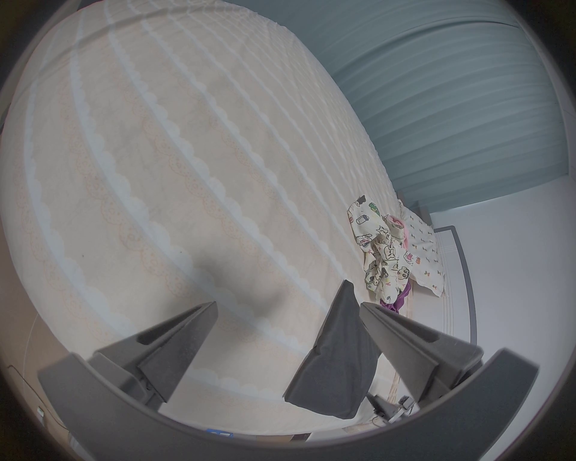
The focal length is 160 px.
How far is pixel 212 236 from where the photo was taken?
0.14 metres

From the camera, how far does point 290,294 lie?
0.20 meters

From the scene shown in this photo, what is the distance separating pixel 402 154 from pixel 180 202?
166.3 cm

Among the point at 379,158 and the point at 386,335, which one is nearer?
the point at 386,335

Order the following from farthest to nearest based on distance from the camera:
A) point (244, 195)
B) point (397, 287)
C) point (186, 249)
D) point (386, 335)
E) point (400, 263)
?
point (400, 263) > point (397, 287) > point (244, 195) > point (186, 249) > point (386, 335)

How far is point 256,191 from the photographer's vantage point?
0.19m

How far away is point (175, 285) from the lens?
0.368ft

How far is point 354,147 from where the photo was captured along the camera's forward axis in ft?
1.80

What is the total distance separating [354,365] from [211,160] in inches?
17.56

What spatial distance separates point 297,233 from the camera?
0.743ft

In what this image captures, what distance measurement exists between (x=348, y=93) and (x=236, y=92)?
4.525 feet

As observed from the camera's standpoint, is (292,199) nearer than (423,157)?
Yes

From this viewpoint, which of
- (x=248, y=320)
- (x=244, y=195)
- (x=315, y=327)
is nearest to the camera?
(x=248, y=320)

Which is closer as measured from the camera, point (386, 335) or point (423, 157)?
point (386, 335)

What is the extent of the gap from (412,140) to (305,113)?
4.357ft

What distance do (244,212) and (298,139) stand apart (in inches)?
8.06

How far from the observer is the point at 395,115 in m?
0.94

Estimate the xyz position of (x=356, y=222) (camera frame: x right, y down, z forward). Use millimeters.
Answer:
(171, -20, 365)

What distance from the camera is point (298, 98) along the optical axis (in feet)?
1.08

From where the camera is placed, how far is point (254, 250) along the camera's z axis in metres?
0.17

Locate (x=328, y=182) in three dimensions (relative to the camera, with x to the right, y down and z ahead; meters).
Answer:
(0.089, -0.104, 0.325)

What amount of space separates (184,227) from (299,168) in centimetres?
20.7

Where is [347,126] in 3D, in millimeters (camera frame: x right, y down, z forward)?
(259, -448, 571)
